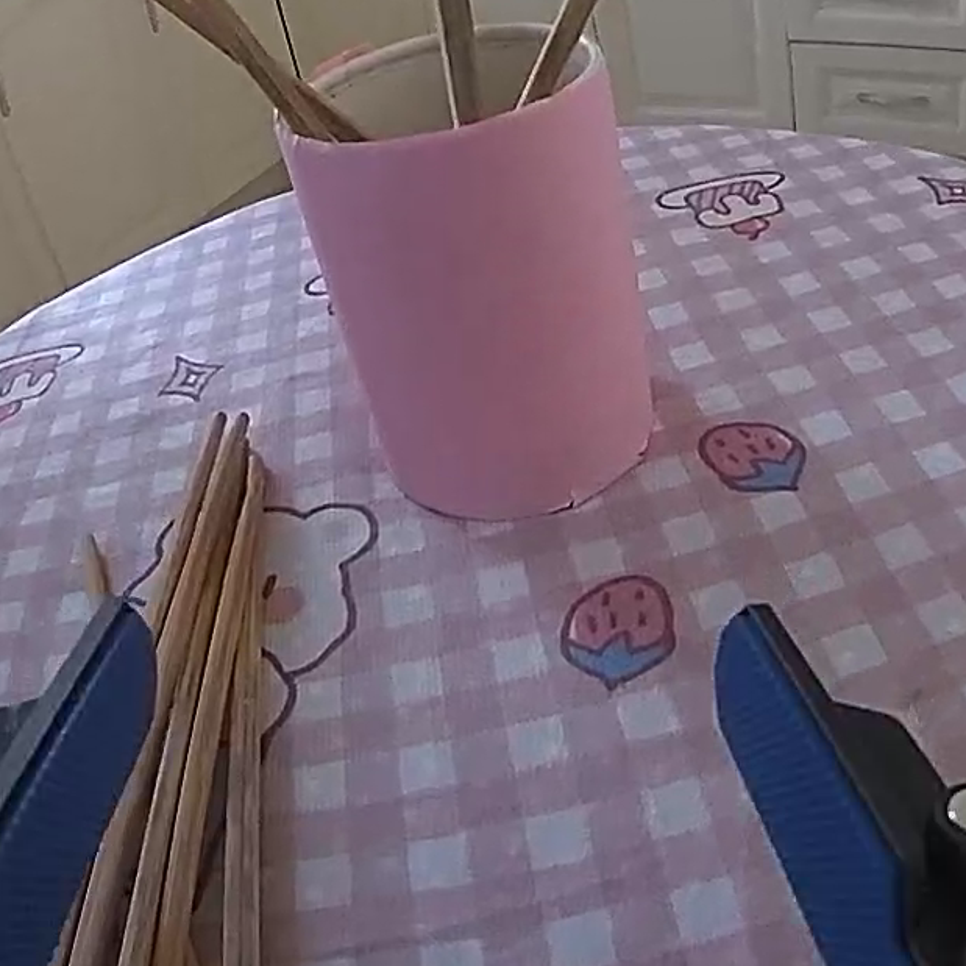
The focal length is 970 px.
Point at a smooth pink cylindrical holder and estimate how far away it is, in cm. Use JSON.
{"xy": [475, 259], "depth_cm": 20.7}
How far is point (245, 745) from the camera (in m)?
0.201
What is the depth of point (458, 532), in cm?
25.0
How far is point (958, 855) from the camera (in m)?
0.068
